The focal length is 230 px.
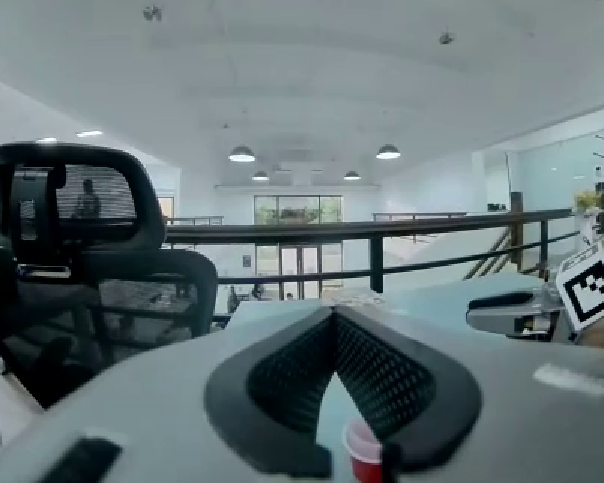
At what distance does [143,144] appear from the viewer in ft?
11.03

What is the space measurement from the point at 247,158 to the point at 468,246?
4045 mm

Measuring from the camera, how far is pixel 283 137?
17.307 feet

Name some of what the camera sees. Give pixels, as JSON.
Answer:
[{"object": "red cup", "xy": [361, 453]}]

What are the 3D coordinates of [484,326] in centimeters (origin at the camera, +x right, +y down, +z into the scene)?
(23.0, 12.1, 24.0)

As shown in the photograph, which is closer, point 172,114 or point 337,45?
point 337,45

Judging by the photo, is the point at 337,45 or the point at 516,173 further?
the point at 516,173

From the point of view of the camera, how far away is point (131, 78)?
241.7cm

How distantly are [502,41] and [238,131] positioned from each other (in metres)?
5.64

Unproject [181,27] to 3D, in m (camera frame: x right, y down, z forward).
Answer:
(-1.769, -2.788, 2.096)

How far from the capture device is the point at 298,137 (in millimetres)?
5301

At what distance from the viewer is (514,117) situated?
2.42 metres

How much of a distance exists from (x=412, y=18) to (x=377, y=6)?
1.735 ft

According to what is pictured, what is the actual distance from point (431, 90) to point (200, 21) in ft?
14.12

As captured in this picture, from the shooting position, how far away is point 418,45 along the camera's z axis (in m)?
2.34

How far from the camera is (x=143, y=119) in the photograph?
3.09 meters

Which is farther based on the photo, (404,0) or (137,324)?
(404,0)

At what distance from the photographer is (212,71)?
3.19 metres
